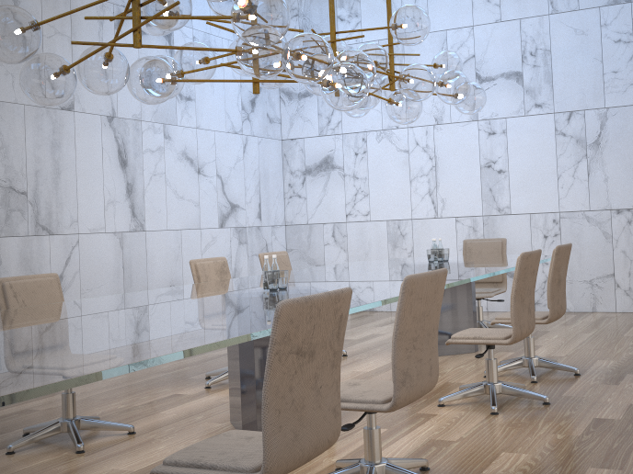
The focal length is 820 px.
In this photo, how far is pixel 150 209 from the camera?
31.0ft

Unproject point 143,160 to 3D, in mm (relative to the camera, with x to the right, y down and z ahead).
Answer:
(-1949, -871, 9345)

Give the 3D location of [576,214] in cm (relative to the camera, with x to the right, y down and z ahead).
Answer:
(322, -28, 991)

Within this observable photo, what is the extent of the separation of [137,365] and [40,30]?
2.22 meters

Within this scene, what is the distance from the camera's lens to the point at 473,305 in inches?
292

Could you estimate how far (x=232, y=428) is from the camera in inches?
201

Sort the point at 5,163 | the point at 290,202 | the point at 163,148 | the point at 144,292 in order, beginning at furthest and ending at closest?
the point at 290,202
the point at 163,148
the point at 5,163
the point at 144,292

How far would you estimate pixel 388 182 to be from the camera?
11.1 m

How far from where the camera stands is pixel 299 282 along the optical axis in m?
5.67

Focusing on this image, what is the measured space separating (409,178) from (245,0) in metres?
7.36

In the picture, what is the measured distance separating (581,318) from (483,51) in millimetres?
3640

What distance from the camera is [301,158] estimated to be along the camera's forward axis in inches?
465

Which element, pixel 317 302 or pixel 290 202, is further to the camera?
pixel 290 202

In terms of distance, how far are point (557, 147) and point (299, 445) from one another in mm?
8120

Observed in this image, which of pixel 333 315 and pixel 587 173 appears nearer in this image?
pixel 333 315

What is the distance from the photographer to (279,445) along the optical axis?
2.61 m

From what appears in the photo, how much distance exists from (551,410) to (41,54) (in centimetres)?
361

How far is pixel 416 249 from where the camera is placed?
36.0 feet

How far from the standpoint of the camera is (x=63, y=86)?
4315mm

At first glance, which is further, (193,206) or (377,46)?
(193,206)

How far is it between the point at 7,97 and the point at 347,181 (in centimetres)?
497

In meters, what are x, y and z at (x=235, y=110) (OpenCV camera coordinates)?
(-1.08, -1.69, 10.94)

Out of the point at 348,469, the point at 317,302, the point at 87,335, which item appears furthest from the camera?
the point at 348,469
